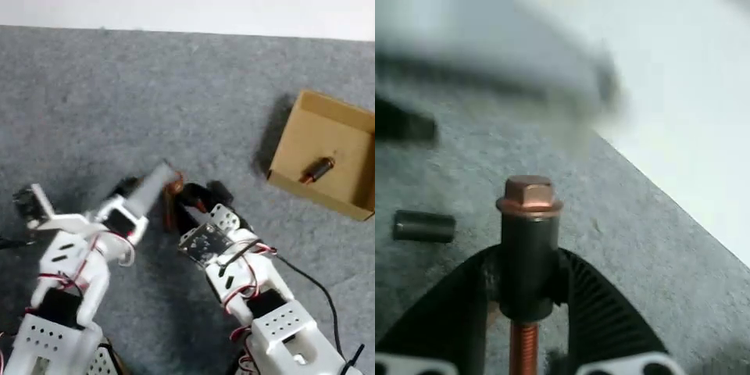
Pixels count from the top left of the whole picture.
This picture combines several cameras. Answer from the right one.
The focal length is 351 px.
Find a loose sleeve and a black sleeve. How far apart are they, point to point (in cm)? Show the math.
Loose sleeve: pixel (424, 227), depth ≈ 20.4 cm
Black sleeve: pixel (527, 246), depth ≈ 10.9 cm
Offset across the image ≈ 6.5 cm
Depth offset = 20.4 - 10.9 = 9.5 cm
Straight-line distance = √(offset across the image² + depth offset²) = √(6.5² + 9.5²) = 11.5 cm
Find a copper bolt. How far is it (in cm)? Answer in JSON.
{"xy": [529, 196], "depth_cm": 11.0}
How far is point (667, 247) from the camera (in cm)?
34.6
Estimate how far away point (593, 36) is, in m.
0.432
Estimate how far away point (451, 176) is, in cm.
26.0
